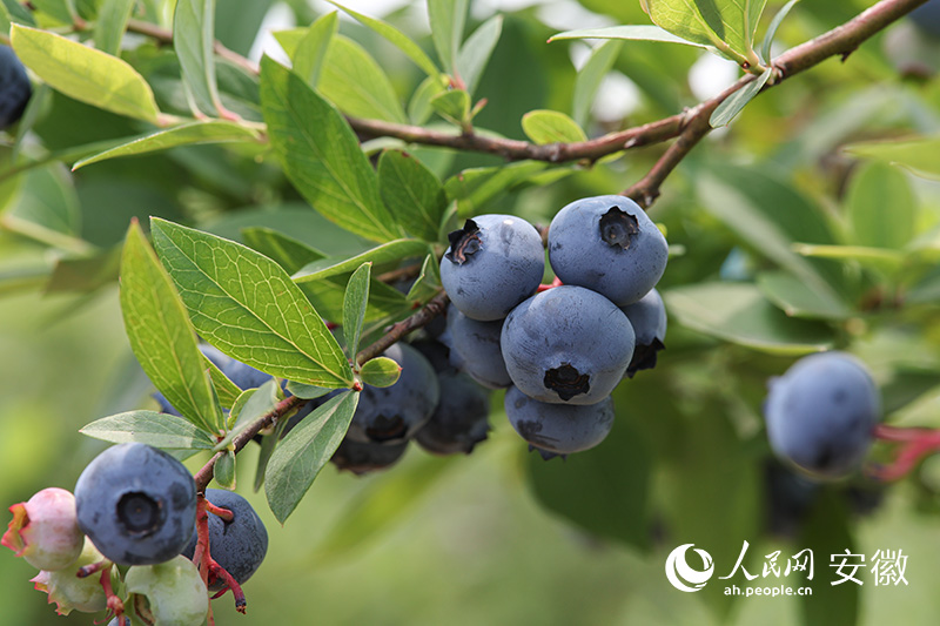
How far should the jaws open to grab the cluster of blueberry at pixel x=558, y=318 (cm)? Round it. Digits only. -> 3
Work out how far the cluster of blueberry at pixel x=558, y=318 is from the camera's viewpoint. Answer in cm. Round it. Digits only. -> 14
Along the viewing direction, how far away is the green leaf at pixel x=165, y=335 (cm)? Round it. Digits only. -> 14
Find the distance between the blueberry at pixel x=566, y=345 and the camera. Answer in cm. Round it. Digits only. -> 14
